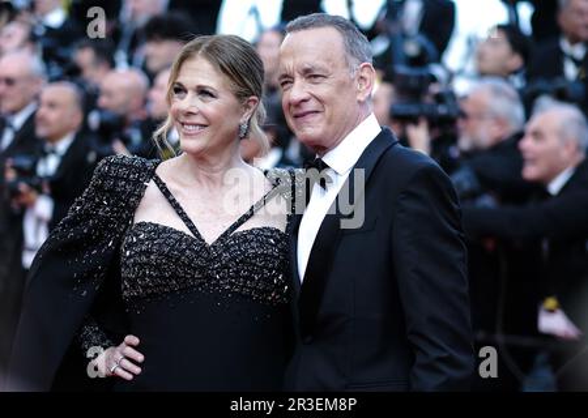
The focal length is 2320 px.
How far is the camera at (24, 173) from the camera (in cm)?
1318.0
